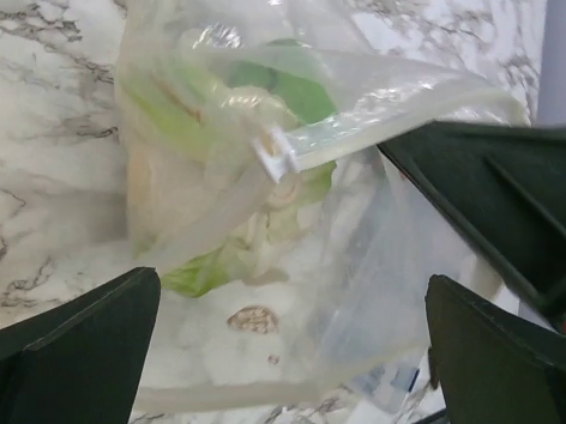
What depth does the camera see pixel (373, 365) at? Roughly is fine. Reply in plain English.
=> Relative to the camera, pixel (373, 365) sits at a depth of 47 cm.
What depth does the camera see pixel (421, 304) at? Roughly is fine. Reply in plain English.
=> Relative to the camera, pixel (421, 304) sits at a depth of 50 cm.
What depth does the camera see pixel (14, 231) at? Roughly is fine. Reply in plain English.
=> Relative to the camera, pixel (14, 231) sits at a depth of 27 cm.
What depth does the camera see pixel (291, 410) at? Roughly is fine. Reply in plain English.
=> Relative to the camera, pixel (291, 410) sits at a depth of 42 cm.
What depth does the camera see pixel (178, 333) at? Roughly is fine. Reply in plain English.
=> Relative to the camera, pixel (178, 333) sits at a depth of 34 cm.
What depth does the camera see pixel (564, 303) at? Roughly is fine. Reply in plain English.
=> Relative to the camera, pixel (564, 303) sits at a depth of 15 cm.
